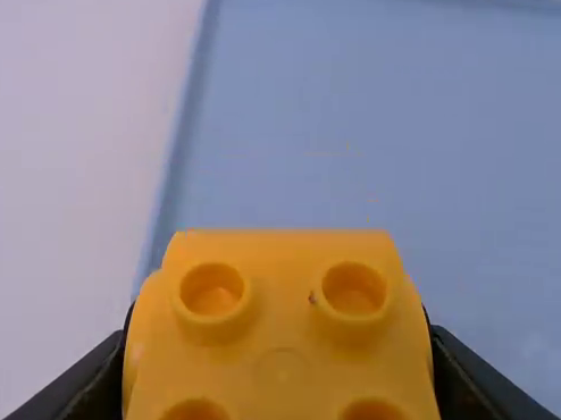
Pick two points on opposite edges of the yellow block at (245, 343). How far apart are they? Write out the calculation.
True size: about 5.3 cm
Edge pixels: (126, 343), (429, 343)
Size in the image = 429 - 126 = 303 px
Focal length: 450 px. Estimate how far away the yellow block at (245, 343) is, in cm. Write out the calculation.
Distance from the camera = focal length * true size / size in the image = 450 * 5.3 / 303 = 7.9 cm
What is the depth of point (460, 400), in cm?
7.1
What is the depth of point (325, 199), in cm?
18.3
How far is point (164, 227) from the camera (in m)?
0.171
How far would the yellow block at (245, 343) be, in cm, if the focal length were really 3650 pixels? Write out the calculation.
Distance from the camera = focal length * true size / size in the image = 3650 * 5.3 / 303 = 63.8 cm
